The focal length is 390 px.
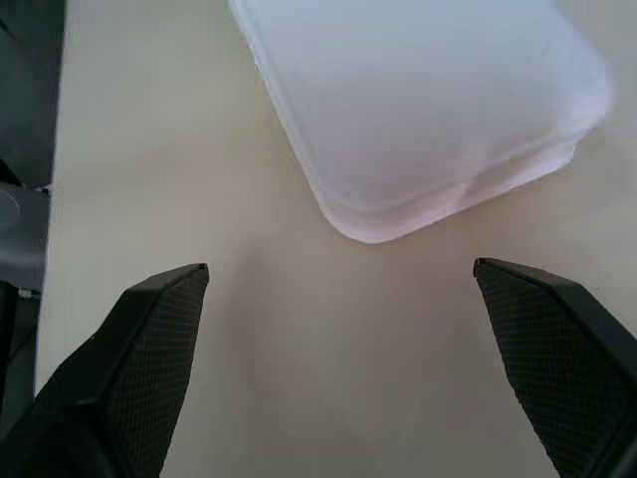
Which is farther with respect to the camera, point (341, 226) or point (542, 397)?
point (341, 226)

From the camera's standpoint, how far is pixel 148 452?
6.5cm

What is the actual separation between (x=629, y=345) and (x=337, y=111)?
0.292 feet

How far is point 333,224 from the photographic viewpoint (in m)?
0.120

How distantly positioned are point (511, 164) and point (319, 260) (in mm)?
61

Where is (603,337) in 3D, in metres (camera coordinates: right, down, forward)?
(0.046, 0.015, 0.061)

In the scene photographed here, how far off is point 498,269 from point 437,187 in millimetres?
28

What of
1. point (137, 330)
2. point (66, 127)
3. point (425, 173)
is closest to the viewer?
point (137, 330)

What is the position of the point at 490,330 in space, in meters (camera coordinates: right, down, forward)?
(0.043, 0.022, 0.096)

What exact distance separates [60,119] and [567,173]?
0.633 feet

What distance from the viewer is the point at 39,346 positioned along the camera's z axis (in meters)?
0.120

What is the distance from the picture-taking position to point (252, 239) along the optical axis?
12.3 cm

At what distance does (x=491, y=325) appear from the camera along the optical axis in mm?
97

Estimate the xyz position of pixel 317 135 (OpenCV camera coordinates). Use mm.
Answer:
(1, -30, 116)

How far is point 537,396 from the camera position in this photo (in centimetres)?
7.3

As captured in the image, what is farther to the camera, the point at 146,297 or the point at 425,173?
the point at 425,173

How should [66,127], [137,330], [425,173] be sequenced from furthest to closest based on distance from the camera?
[66,127] → [425,173] → [137,330]

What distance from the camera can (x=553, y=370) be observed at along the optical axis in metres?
0.068

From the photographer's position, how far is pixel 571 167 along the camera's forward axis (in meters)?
0.116

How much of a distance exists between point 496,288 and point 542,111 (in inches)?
2.17

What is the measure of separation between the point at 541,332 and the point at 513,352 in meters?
0.012

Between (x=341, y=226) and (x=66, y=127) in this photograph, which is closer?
(x=341, y=226)

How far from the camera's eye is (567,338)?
0.065 metres
